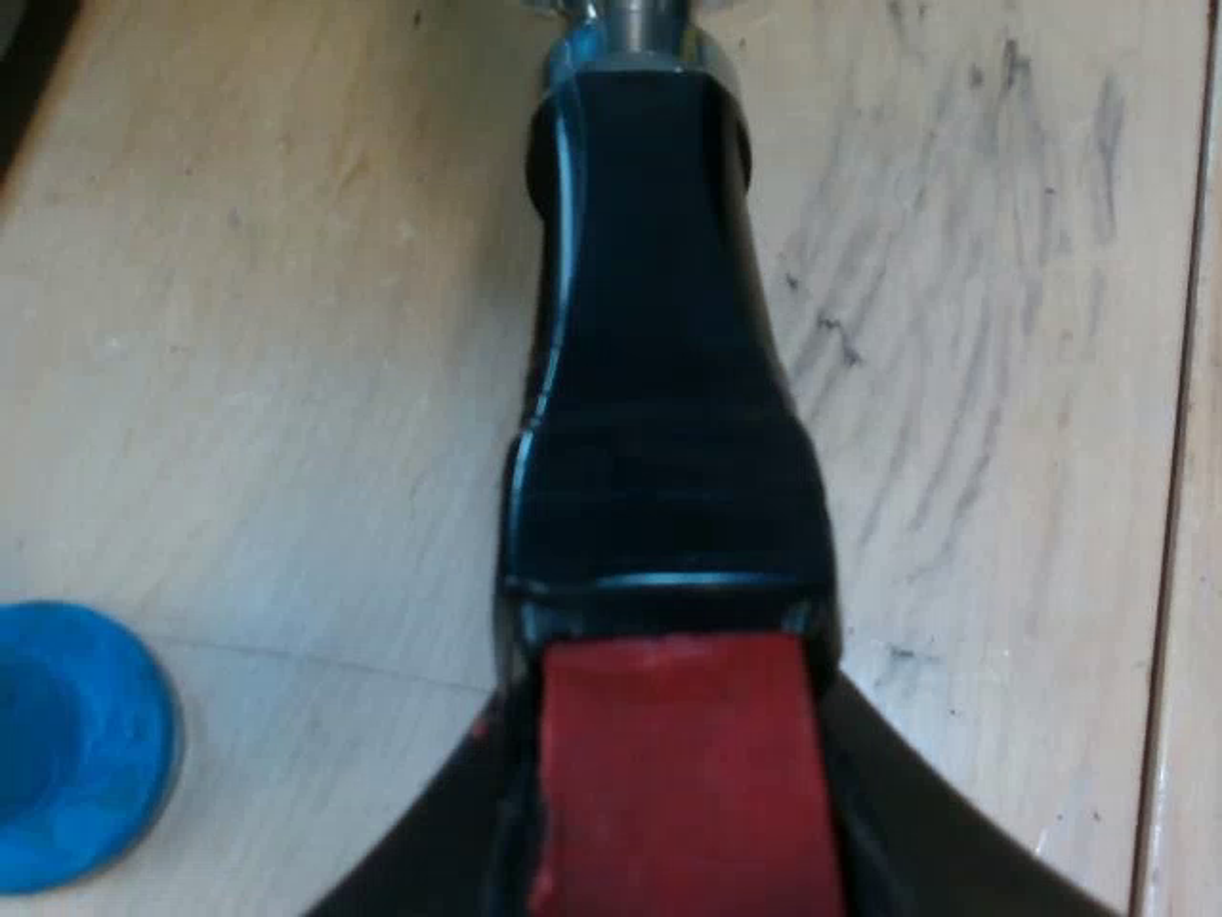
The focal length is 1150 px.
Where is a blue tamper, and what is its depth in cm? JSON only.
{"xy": [67, 746], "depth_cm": 19.2}
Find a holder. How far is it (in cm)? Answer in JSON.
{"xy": [650, 383], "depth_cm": 10.6}
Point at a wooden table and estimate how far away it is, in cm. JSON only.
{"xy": [287, 344], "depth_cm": 23.7}
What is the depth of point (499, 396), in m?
0.233
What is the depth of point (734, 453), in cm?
10.1
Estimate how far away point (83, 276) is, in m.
0.242
